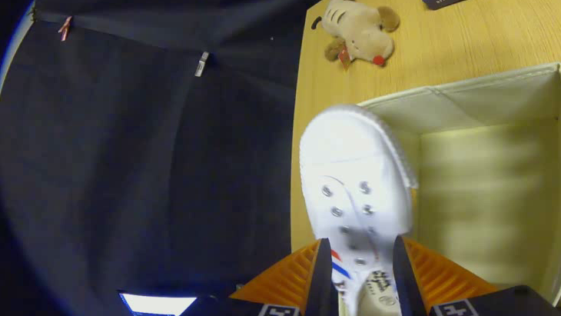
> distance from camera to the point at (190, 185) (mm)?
878
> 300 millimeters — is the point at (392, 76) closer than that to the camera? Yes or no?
no
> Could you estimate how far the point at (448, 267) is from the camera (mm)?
90
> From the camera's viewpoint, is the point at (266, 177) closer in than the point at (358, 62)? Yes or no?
no
